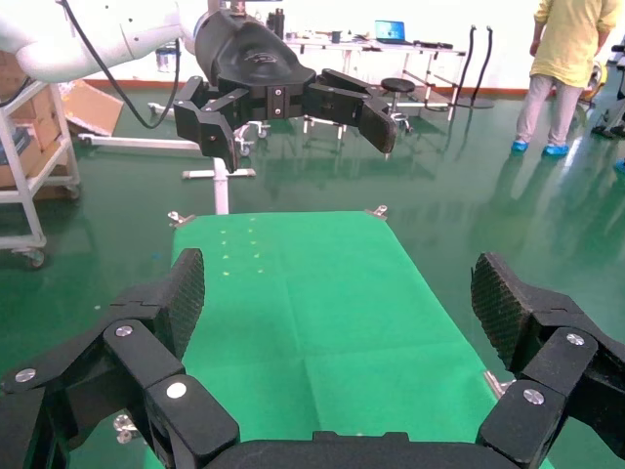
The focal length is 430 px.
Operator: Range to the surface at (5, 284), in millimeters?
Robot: Somewhere near 2042 millimeters.
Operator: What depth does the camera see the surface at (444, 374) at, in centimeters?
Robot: The camera is 78 centimeters from the surface at (444, 374).
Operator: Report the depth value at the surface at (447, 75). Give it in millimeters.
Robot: Maybe 5035 millimeters.
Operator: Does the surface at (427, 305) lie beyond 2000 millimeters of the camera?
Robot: nope
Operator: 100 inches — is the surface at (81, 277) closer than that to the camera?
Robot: yep
